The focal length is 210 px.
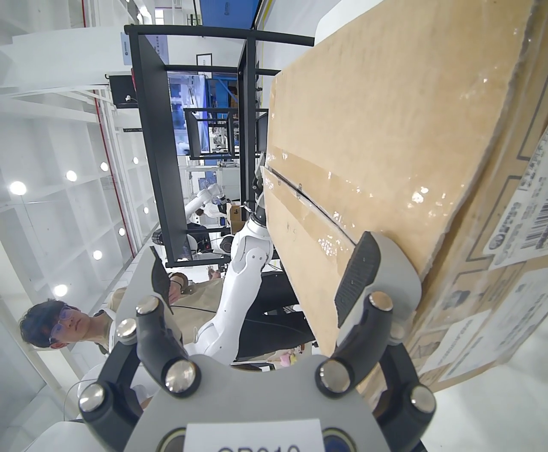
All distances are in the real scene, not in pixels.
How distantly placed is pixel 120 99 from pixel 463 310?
12.384ft

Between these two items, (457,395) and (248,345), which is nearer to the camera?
(457,395)

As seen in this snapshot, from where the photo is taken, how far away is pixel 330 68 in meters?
0.123

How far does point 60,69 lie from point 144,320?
4255mm

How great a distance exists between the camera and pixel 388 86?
93 millimetres

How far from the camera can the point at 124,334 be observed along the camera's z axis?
0.069 metres

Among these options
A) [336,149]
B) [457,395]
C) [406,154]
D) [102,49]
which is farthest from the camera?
[102,49]

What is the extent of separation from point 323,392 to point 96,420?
2.82 inches

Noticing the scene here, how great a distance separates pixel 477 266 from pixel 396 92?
8.5 cm

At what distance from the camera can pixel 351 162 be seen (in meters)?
0.115

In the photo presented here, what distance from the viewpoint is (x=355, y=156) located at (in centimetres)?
11.1

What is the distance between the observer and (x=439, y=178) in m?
0.080

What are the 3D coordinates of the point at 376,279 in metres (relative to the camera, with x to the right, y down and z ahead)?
(0.040, 0.019, 0.075)

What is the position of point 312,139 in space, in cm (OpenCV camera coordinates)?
(3.6, -6.9, 16.0)

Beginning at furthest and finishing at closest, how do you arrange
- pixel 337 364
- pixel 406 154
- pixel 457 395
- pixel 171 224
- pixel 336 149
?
pixel 171 224, pixel 457 395, pixel 336 149, pixel 406 154, pixel 337 364

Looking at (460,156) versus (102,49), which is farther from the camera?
(102,49)

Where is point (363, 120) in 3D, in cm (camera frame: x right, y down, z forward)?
(5.0, -5.5, 10.3)

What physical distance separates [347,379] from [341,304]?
0.028m

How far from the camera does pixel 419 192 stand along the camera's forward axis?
0.088 m

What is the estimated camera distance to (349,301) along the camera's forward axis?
79 millimetres

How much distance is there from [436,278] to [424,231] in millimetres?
20

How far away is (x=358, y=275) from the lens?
8.4 cm
